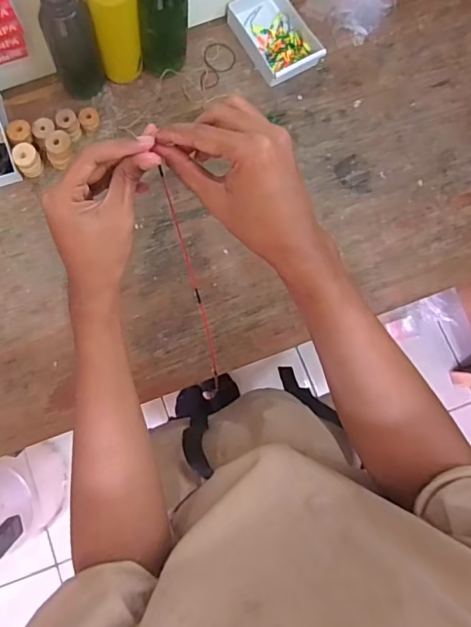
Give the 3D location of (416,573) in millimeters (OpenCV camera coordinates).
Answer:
(94, 137, 309)

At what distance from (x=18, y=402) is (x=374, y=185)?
22.23 inches

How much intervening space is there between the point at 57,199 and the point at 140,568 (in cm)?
26.2

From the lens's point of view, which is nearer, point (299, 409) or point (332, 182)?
point (299, 409)

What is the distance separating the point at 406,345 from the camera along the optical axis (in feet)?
4.79

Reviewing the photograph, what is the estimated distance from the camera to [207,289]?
66.8 centimetres

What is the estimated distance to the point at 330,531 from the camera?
1.207 feet

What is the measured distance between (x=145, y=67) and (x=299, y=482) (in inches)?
22.70

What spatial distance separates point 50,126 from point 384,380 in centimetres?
52.2

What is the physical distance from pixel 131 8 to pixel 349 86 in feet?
1.12

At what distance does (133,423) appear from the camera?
0.38m

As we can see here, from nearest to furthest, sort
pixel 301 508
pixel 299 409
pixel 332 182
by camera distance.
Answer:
pixel 301 508 < pixel 299 409 < pixel 332 182

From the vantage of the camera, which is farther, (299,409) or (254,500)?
(299,409)

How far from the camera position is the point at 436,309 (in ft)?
4.74

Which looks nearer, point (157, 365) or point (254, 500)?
point (254, 500)

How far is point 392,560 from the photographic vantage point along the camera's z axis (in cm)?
32.6

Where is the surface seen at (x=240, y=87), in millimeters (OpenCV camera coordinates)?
(3, -338, 698)

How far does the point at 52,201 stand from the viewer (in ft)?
1.05

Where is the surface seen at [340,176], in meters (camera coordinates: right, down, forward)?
(0.141, -0.199, 0.704)

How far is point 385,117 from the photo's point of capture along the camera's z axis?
72.3 cm

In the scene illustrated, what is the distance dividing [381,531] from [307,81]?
23.31 inches

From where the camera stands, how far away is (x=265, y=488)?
0.42m

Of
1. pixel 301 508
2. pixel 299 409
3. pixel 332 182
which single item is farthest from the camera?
pixel 332 182
